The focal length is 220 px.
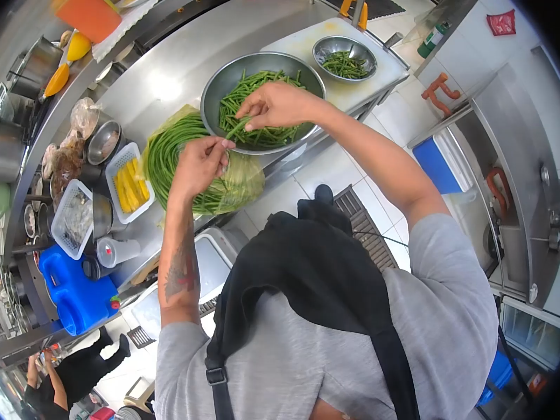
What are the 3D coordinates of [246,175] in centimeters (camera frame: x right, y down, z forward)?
(-8.6, -9.1, 55.6)

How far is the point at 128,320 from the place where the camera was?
1.474 meters

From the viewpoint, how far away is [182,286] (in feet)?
1.134

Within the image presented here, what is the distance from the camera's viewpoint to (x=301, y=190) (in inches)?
55.34

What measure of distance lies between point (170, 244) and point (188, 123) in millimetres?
402

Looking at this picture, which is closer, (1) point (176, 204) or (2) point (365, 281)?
(2) point (365, 281)

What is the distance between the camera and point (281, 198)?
1.430 meters

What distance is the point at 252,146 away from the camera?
55.4 cm

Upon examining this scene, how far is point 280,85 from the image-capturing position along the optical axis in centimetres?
28.8

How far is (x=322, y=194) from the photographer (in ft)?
4.399

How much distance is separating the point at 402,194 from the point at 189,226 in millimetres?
350

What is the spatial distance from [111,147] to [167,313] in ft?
2.047

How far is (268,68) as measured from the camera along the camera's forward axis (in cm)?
52.1

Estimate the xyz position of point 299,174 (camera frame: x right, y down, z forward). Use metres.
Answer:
(0.130, -0.227, 1.380)

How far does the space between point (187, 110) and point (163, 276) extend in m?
0.509

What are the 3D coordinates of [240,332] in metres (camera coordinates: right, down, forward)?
(-0.046, 0.150, 0.230)

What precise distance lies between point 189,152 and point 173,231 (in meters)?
0.131

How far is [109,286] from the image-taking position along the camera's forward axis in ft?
1.841

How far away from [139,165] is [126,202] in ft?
0.395
